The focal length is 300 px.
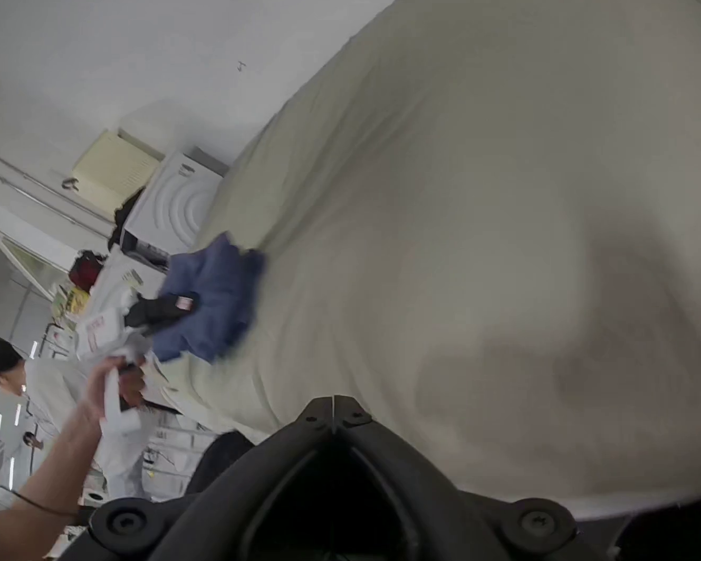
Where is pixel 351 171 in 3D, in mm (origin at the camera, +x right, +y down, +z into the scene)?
(2, -119, 316)

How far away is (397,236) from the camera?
0.712 feet

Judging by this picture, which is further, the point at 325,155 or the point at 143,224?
the point at 143,224

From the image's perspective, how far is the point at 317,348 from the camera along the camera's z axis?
23.5cm

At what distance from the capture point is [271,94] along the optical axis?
1143mm

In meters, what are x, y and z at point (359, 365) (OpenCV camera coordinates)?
(0.007, 0.056, 0.193)

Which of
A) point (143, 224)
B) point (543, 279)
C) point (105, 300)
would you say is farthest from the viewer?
point (143, 224)

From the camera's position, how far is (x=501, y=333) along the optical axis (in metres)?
0.132

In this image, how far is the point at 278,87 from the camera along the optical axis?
111.0 cm

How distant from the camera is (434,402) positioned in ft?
0.472

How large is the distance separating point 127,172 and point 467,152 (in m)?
1.823

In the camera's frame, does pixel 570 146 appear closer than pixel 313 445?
No

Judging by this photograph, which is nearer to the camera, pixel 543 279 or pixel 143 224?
pixel 543 279

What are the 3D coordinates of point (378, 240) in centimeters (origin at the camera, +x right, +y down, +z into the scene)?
(2.2, -3.1, 23.1)

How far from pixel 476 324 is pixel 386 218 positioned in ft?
0.398

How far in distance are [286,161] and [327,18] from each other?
76.8cm

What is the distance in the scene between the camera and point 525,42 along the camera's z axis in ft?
0.590

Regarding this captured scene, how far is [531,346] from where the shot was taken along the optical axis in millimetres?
118

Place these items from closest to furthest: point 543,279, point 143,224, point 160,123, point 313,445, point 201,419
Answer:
point 313,445 < point 543,279 < point 201,419 < point 143,224 < point 160,123

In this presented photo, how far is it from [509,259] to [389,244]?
9.6cm

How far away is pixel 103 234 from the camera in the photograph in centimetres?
167.0

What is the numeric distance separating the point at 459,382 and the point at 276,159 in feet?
2.073

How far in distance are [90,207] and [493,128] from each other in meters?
2.481
